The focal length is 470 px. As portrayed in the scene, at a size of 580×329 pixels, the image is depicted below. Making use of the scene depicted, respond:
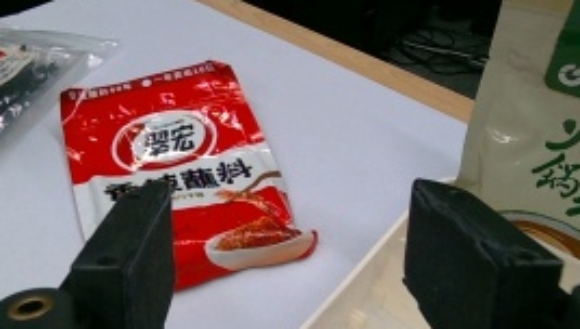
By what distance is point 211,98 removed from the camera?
41.4 cm

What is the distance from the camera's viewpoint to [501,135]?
0.909 ft

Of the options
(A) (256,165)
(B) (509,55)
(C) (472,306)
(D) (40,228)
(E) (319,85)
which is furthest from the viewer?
(E) (319,85)

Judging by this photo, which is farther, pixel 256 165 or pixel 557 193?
pixel 256 165

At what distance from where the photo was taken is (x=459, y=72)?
1.862m

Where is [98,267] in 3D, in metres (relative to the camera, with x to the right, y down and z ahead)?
(-0.028, 0.015, 0.065)

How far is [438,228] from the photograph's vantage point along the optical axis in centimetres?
8.7

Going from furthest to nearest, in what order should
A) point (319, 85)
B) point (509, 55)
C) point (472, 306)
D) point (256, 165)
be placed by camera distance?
point (319, 85), point (256, 165), point (509, 55), point (472, 306)

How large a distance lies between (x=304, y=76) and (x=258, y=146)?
0.435 ft

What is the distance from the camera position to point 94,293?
0.065 meters

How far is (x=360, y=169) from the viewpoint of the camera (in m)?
0.389

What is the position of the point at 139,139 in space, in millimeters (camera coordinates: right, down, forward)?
(-125, -21, 381)

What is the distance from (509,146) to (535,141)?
0.042 ft

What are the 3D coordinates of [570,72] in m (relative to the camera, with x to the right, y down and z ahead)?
(0.137, -0.045, 0.244)

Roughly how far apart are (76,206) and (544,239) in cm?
30.5

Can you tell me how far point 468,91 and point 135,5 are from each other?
1432mm

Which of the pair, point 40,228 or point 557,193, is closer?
point 557,193

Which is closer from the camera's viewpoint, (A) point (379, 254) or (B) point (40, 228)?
(A) point (379, 254)

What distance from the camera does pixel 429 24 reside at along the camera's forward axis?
2.141m

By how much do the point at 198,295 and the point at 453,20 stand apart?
85.22 inches

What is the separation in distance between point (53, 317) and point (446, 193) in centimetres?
7.2

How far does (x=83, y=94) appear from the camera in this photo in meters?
0.396

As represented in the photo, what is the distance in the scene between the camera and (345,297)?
0.244 meters
